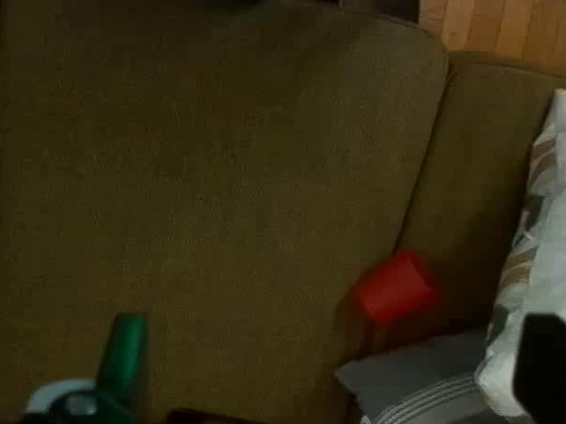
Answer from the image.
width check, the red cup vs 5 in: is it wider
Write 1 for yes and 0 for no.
0
